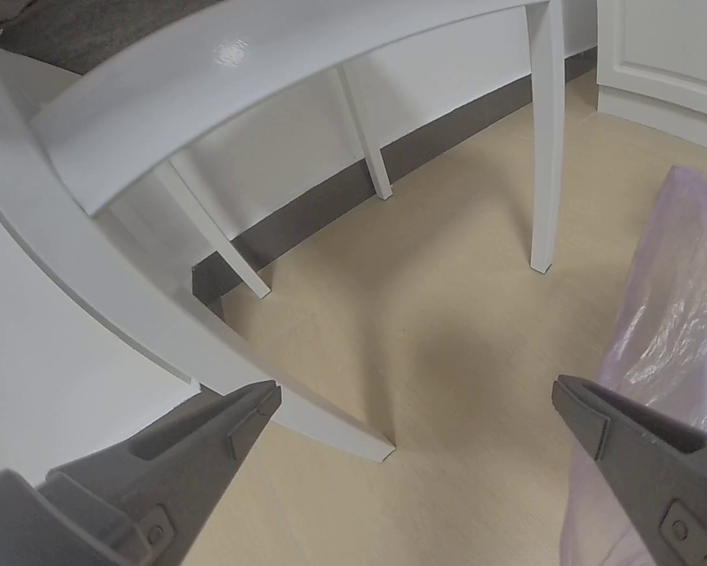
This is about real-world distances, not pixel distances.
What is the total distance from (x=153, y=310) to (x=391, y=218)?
51.8 cm

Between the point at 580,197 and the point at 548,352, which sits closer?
the point at 548,352

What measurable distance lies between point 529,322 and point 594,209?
0.263 metres

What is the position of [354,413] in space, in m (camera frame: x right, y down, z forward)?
(-0.002, 0.168, 0.376)

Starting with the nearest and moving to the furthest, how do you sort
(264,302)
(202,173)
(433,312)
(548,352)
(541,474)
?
(541,474) → (548,352) → (433,312) → (202,173) → (264,302)

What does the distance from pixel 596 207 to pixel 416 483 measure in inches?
20.17

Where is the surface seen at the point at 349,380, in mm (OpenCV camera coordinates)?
(-8, 133, 407)

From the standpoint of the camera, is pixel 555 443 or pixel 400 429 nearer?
pixel 555 443

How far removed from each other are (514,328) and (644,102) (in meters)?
0.699

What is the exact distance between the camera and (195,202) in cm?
41.8

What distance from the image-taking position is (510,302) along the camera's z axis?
1.241ft

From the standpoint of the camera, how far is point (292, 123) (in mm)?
499

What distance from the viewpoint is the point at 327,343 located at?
0.459 m

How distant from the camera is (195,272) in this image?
567 millimetres

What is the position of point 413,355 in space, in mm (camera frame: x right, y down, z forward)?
(78, 99, 393)

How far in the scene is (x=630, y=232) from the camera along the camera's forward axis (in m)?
0.345

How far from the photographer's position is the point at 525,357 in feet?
1.069

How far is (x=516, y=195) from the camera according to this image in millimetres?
494

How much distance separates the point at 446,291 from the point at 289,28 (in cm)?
40.0

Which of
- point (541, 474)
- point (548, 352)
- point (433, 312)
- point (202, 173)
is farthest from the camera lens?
point (202, 173)

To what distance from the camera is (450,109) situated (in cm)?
61.4

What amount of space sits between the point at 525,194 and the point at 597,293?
0.248 meters

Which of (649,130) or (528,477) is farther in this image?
(649,130)
